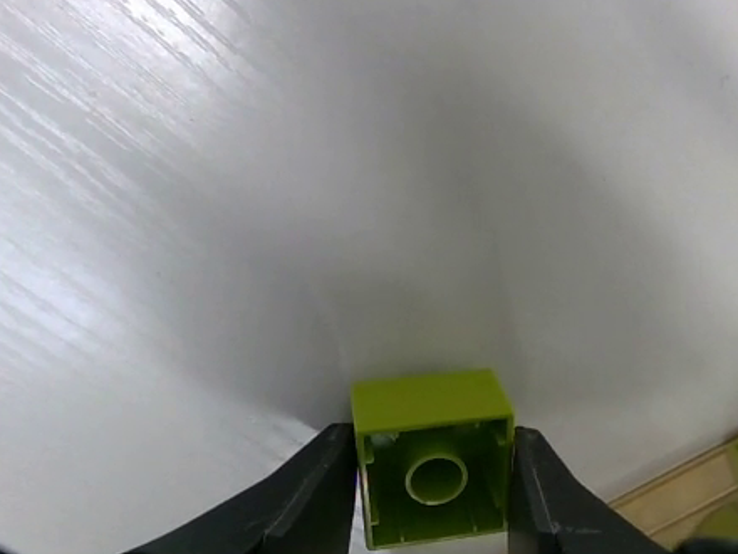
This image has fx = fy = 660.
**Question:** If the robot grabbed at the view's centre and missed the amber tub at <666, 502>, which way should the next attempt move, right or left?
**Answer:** right

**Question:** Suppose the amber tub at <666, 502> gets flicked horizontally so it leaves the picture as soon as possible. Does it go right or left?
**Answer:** right

